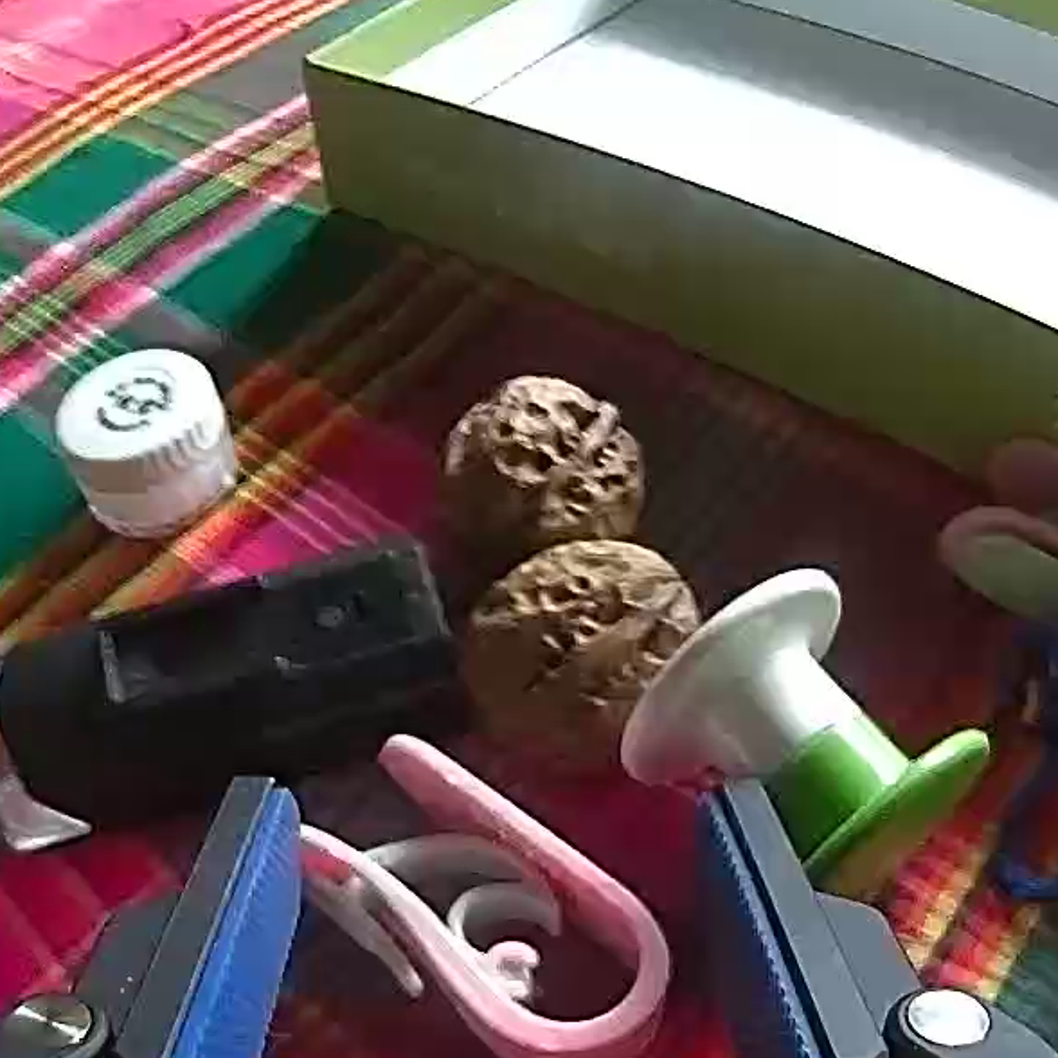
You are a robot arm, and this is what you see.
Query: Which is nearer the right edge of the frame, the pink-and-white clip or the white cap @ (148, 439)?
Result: the pink-and-white clip
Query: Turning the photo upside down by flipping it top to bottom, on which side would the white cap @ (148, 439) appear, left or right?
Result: left
